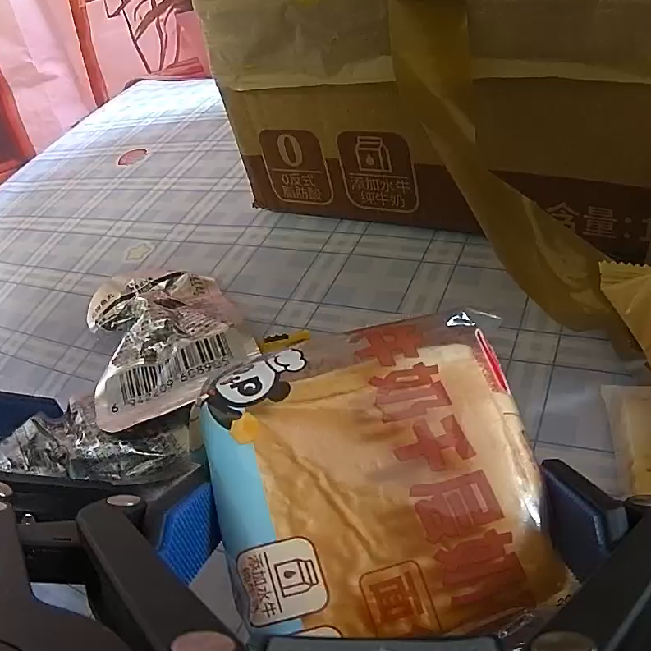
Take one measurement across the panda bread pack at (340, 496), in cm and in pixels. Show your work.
Physical span ≈ 6.5 cm
Edges: (220, 525), (530, 452)
Span in pixels = √((530 - 220)² + (525 - 452)²) = 318 px
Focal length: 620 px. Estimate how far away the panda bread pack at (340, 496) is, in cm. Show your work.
Depth = focal length · physical span / span in pixels = 620 · 6.5 / 318 = 12.7 cm
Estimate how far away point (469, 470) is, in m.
0.120
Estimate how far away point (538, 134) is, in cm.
22.2
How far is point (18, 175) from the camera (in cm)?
47.5
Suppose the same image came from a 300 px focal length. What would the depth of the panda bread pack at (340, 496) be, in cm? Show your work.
Depth = focal length · physical span / span in pixels = 300 · 6.5 / 318 = 6.1 cm
